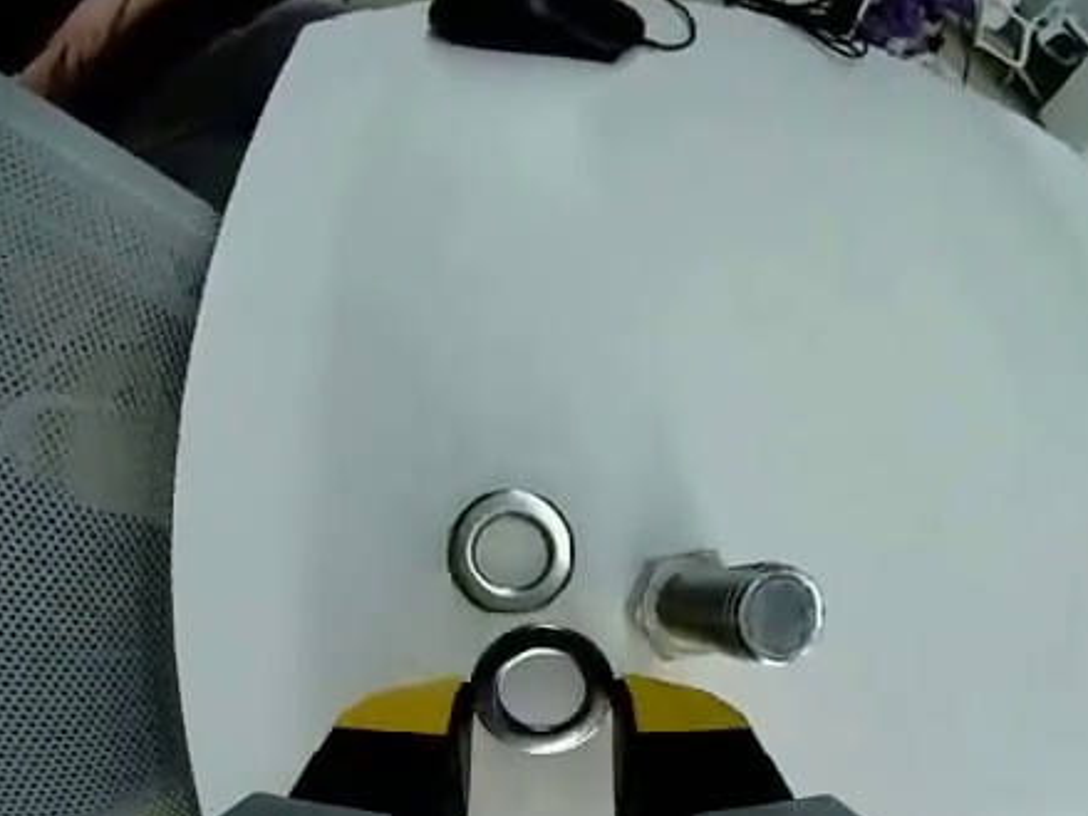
(1) What's the washer near [504, 504]'s width? A rough figure will do.
Solution: 4 centimetres
(2) In this image, which is closer: the washer near [504, 504] or the black mouse?
Solution: the washer
